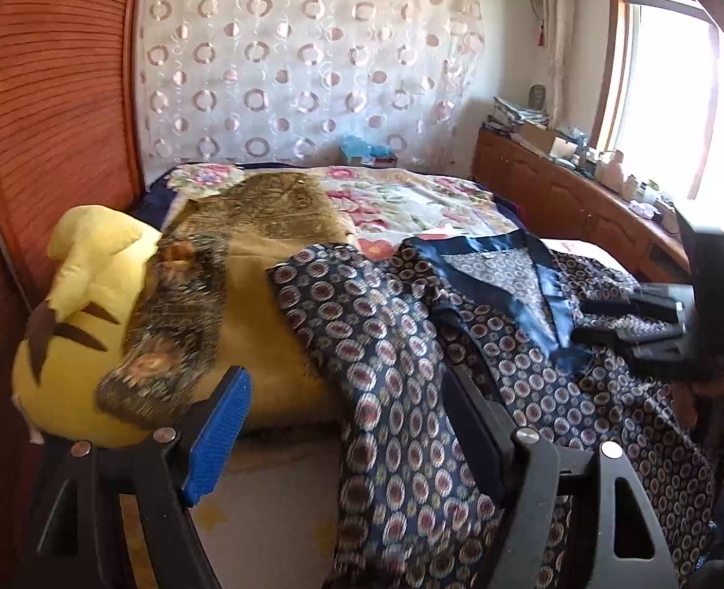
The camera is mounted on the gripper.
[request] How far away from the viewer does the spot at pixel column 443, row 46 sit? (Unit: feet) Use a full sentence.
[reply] The distance from the camera to the spot at pixel column 443, row 46 is 5.1 feet.
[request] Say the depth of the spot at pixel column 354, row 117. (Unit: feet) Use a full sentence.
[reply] The camera is separated from the spot at pixel column 354, row 117 by 5.9 feet.
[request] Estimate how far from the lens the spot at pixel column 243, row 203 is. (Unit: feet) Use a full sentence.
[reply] The spot at pixel column 243, row 203 has a depth from the camera of 1.0 feet.
